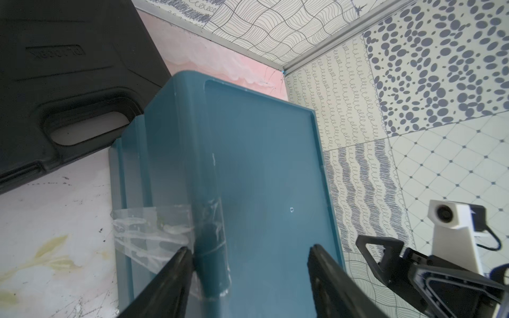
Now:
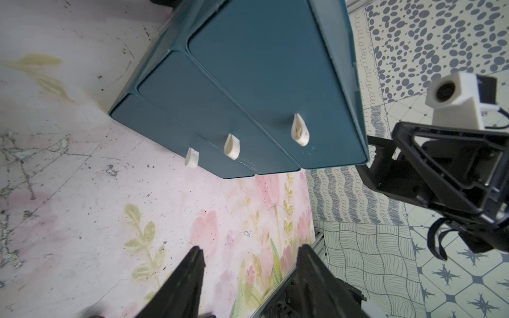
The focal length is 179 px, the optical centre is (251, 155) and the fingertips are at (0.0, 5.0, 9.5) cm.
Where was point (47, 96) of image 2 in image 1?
[59, 274]
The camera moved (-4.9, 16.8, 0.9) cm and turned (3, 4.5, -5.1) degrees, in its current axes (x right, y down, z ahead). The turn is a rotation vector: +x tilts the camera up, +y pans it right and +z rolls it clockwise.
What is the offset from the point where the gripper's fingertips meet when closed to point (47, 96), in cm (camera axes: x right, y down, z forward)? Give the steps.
Match in image 1: (59, 274)
Lens distortion: small
Corrected for the turn = (59, 274) rotated by (-3, -4.5, 5.1) degrees = (5, 280)
Parallax in y = 280 − 96 = 184 px
Pixels from centre = 280 − 155 = 125 px
Depth = (focal length × move down − pixels from centre × move ahead) / parallax = (179 × 16.8 − 125 × 0.9) / 184 = (3007.2 − 112.5) / 184 = 2894.7 / 184 = 15.7 cm
Right of the camera ≈ -18.1 cm
Down from the camera ≈ -4.9 cm
Offset = (right, down, depth) − fingertips = (-18.1, -4.9, 15.7) − (0.0, 5.0, 9.5) = (-18.1, -9.9, 6.2) cm
Between the fingers? no
